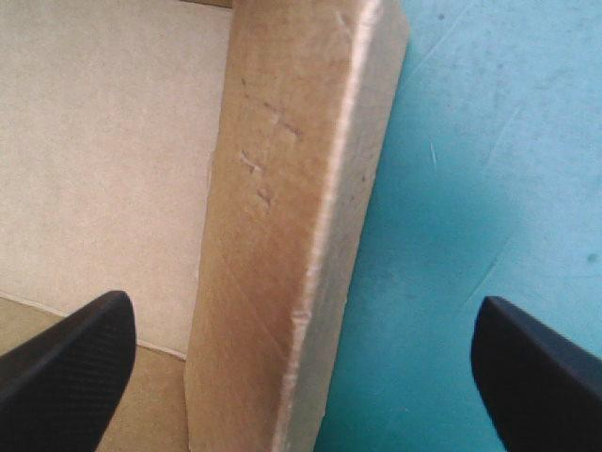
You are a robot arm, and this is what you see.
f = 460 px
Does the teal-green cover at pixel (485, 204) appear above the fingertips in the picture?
yes

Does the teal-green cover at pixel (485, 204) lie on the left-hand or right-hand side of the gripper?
right

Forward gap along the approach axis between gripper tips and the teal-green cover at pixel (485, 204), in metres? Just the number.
0.08

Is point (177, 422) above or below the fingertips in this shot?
below

